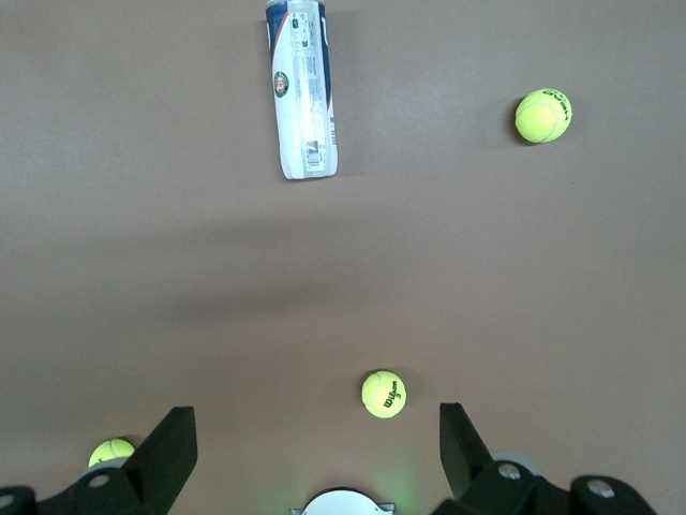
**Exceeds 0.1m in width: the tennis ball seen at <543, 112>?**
No.

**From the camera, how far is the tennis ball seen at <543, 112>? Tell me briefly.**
The depth is 0.525m.

